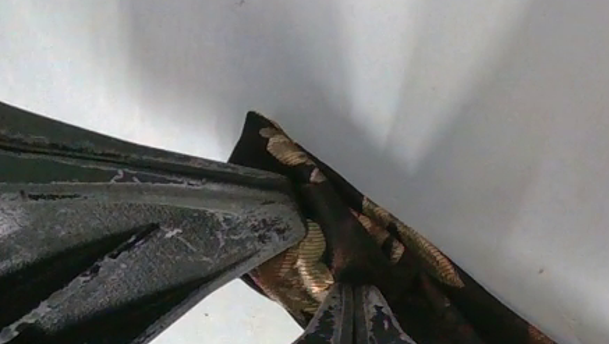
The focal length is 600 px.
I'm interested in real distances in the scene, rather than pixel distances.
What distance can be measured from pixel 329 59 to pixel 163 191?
52 mm

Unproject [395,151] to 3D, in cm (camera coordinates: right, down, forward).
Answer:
(2.2, -0.5, 14.3)

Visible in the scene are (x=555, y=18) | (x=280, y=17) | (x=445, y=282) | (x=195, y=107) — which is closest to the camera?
(x=555, y=18)

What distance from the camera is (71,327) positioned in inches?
5.59

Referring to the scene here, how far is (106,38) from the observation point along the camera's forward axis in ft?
0.667

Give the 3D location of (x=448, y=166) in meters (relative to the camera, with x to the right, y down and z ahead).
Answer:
(0.033, -0.001, 0.135)

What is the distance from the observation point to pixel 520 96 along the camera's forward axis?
0.121 meters

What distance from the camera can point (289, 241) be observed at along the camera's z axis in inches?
5.79

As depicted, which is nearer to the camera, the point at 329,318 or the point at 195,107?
the point at 329,318

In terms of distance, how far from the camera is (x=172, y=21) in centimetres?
18.2

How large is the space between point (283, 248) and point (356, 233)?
1.8 cm

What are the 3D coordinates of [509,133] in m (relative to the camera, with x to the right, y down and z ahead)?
(0.043, -0.008, 0.124)

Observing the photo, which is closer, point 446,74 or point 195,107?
point 446,74

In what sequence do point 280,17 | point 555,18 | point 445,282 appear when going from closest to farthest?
point 555,18, point 445,282, point 280,17

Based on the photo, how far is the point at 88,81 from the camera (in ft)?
0.705

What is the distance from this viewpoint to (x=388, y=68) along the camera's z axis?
0.140m

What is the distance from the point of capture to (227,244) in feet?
0.470

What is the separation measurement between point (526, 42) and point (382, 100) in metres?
0.036

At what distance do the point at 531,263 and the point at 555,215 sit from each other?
1.3 cm

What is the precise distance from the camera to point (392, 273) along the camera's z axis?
141 millimetres

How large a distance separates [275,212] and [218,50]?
0.182 ft

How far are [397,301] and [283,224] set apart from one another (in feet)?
0.107

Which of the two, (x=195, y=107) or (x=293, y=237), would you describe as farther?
(x=195, y=107)
